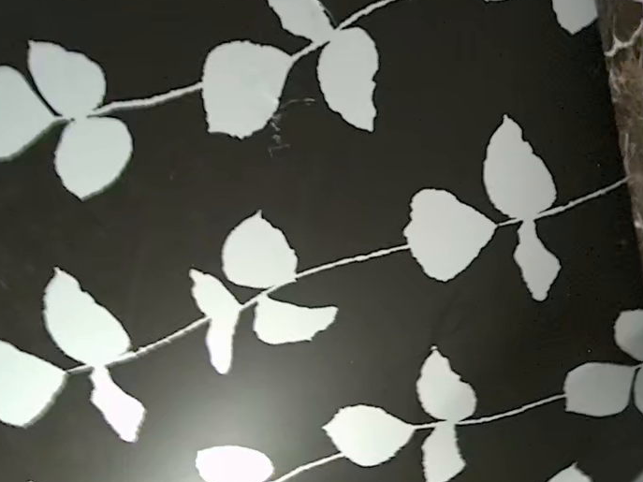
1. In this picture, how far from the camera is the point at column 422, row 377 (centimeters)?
The depth is 74.5 cm.
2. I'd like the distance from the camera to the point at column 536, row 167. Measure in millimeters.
Around 672 mm.
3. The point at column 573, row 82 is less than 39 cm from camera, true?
no
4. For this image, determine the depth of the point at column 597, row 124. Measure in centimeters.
Around 65.2 cm.
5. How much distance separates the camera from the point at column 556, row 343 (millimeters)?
Looks like 714 mm.
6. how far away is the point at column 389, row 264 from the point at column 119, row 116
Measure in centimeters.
Approximately 30.7 cm.
